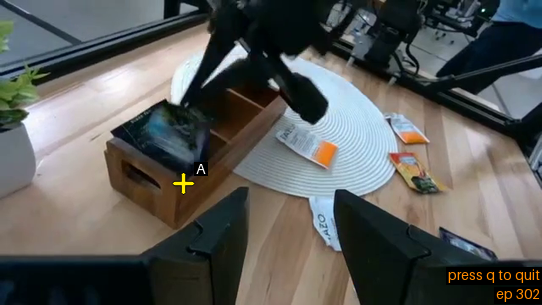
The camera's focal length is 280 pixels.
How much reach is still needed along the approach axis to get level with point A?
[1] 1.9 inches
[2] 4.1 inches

[2]

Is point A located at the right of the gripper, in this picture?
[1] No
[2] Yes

[1]

